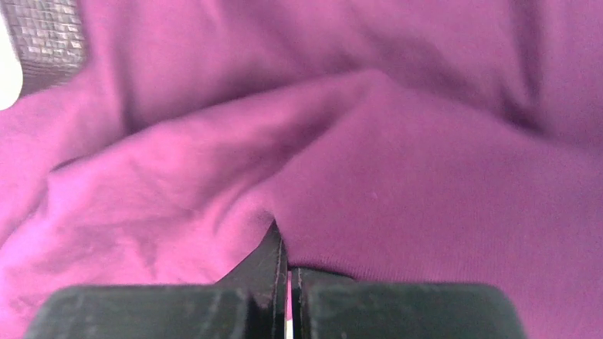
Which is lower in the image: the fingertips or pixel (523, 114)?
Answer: the fingertips
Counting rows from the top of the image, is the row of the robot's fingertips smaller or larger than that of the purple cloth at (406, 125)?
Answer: larger
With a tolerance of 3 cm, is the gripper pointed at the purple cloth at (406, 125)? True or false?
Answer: false
